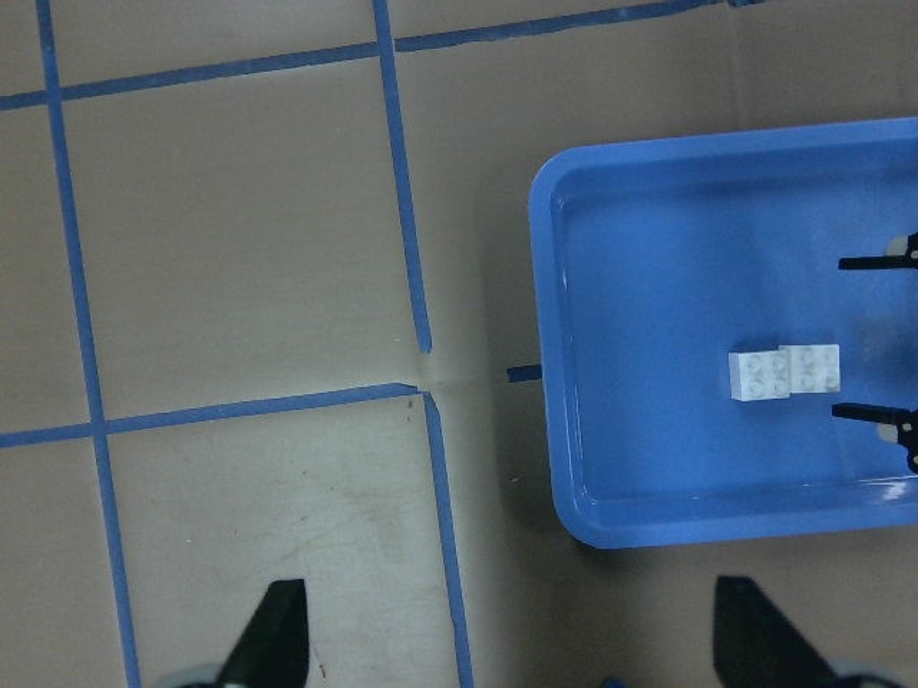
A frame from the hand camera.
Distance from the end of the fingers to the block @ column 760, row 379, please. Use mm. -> approx. 340 mm
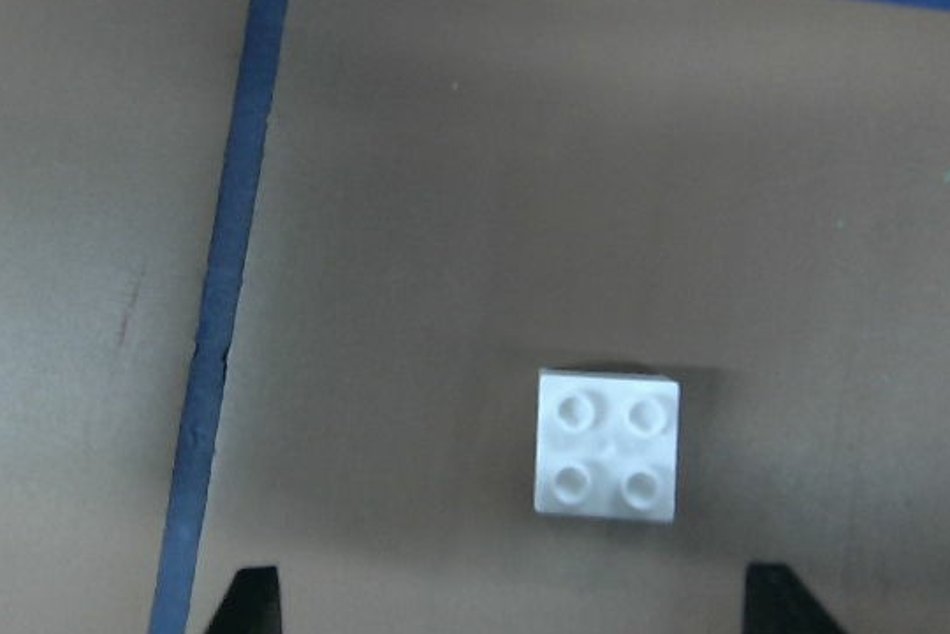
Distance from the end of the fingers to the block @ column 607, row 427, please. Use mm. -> approx. 43 mm
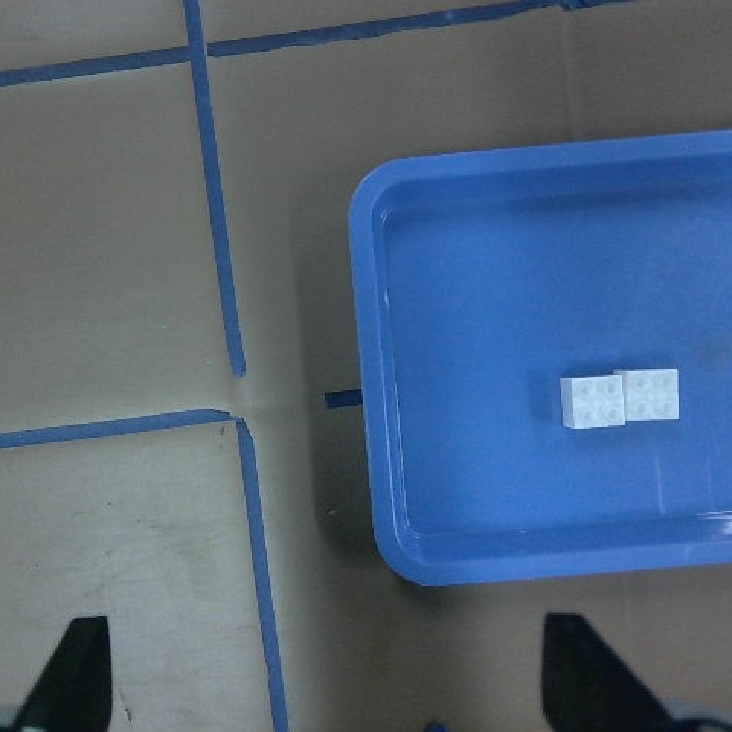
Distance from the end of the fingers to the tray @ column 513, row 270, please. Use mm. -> approx. 355 mm
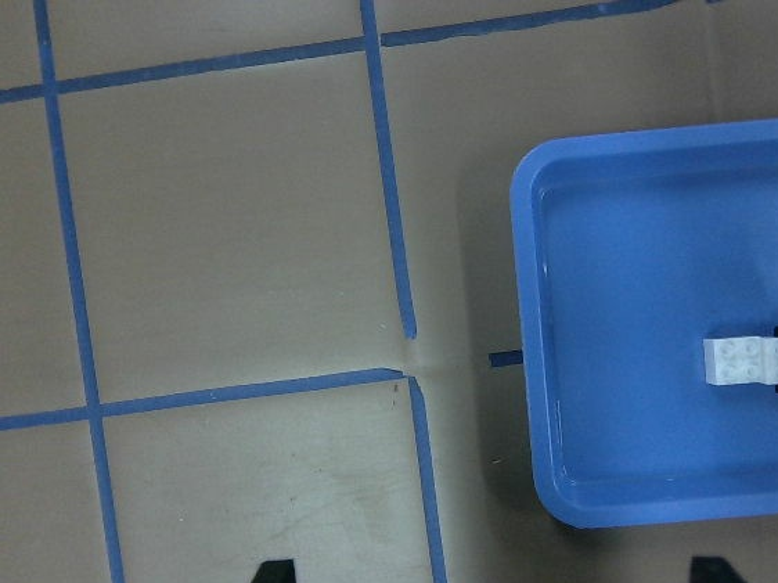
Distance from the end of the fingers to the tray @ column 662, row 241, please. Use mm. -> approx. 355 mm
